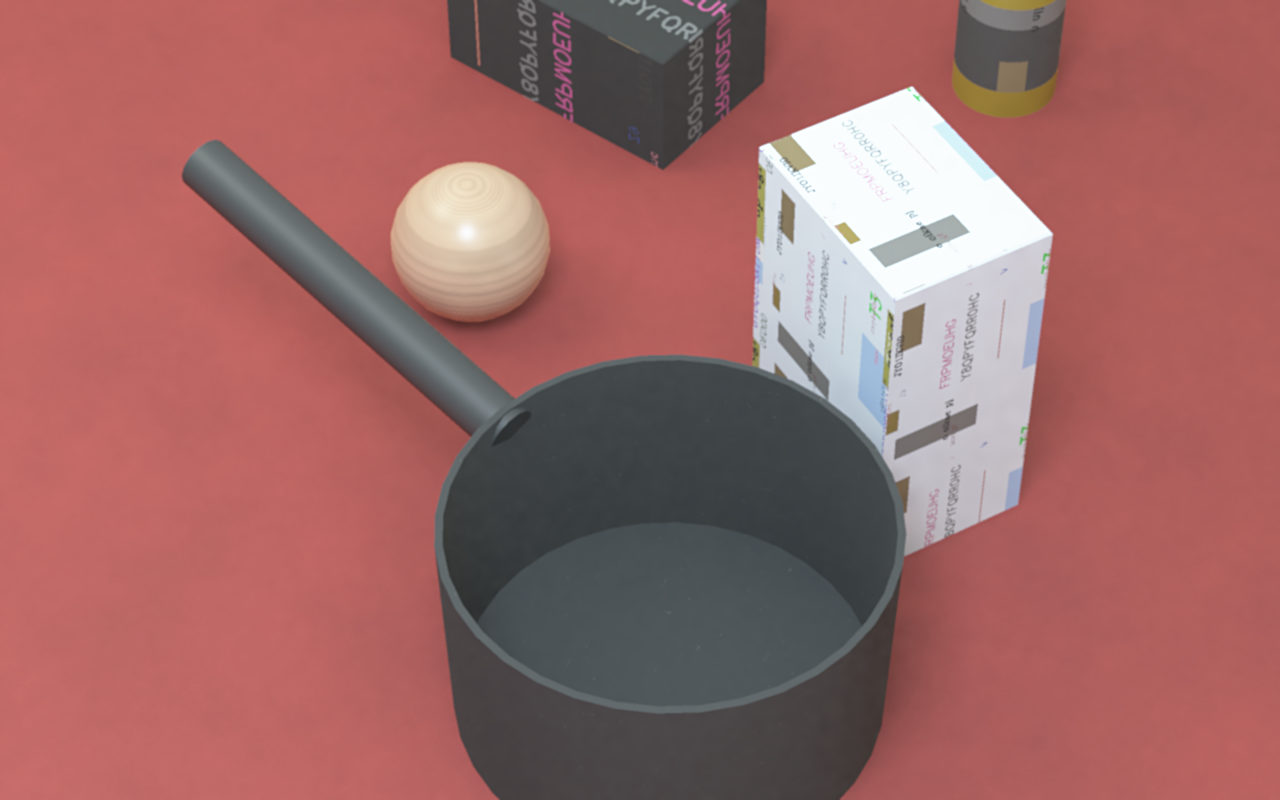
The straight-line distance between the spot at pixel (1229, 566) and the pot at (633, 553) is 0.8 feet.
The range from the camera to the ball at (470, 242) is 4.2 feet.
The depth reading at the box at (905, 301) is 3.7 feet.
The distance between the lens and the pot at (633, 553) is 4.1 feet.
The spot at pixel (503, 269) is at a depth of 4.2 feet.
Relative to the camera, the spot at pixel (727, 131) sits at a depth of 4.6 feet.
